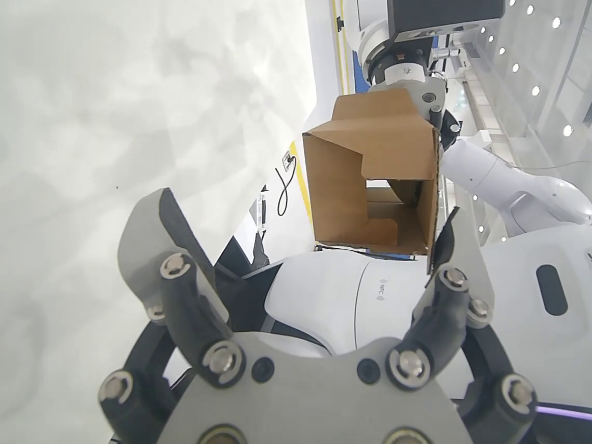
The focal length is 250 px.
Give me the width of the brown carton at [337, 196], please. Roughly is fine. Reply in plain English.
The span of the brown carton at [337, 196] from edge to edge is 8 cm.
Depth estimate for the brown carton at [337, 196], please. Roughly is fine. Reply in plain English.
The brown carton at [337, 196] lies at roughly 17 cm from the camera.
